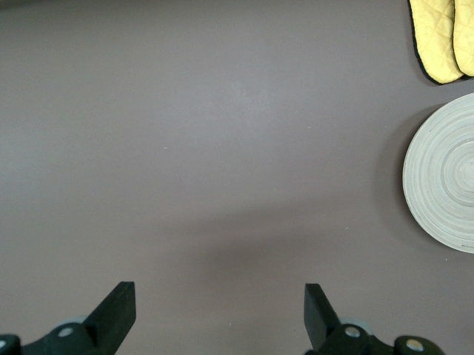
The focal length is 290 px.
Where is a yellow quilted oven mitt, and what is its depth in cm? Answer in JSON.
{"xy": [433, 15], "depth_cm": 50.6}
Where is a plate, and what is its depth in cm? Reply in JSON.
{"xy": [438, 166], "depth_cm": 53.1}
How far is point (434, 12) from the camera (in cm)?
50.5
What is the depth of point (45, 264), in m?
0.594
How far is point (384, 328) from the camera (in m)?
0.589
